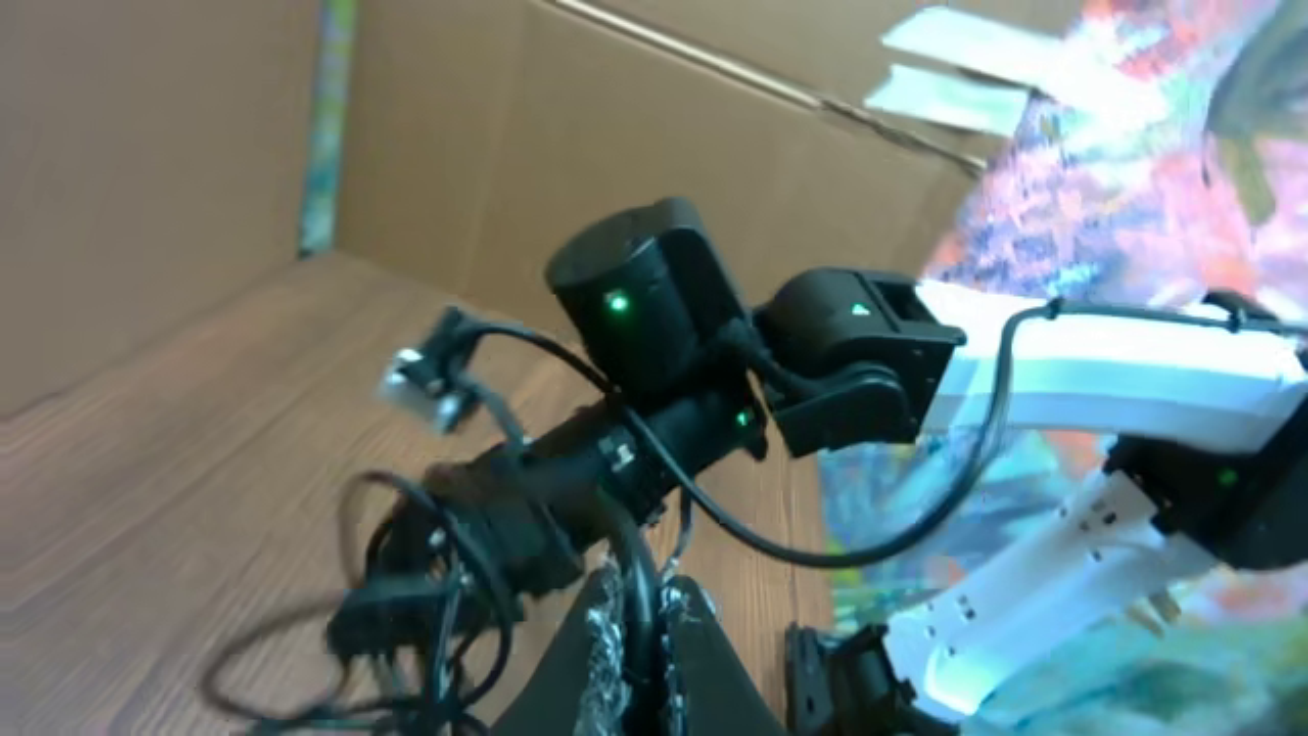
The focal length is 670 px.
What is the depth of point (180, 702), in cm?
44.7
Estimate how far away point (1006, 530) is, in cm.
108.5
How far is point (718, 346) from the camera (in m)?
0.281
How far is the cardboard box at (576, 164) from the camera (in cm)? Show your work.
Physical size ≈ 82.6 cm
Endpoints: (344, 164), (953, 164)
Apparent size = 953 - 344 = 609 px
Depth = focal length × physical size / apparent size = 670 × 82.6 / 609 = 90.9 cm
